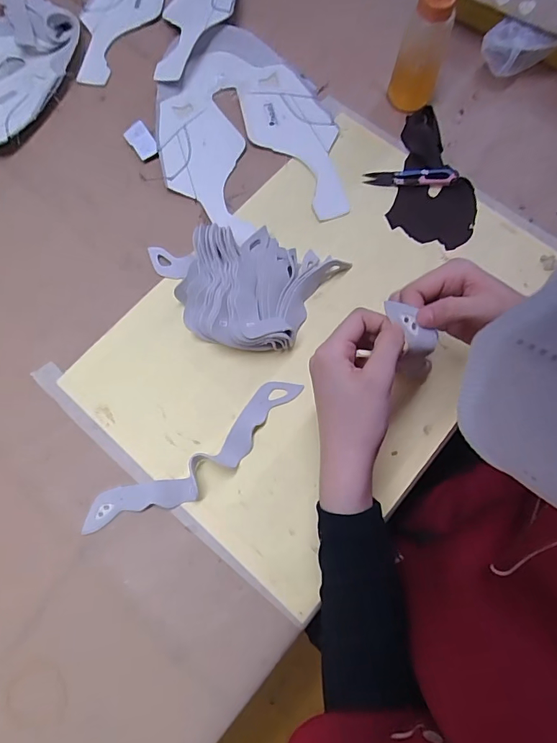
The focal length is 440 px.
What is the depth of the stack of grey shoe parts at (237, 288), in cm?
43.6
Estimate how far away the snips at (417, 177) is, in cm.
48.6
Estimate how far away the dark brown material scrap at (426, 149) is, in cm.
48.5
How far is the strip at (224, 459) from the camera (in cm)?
39.4
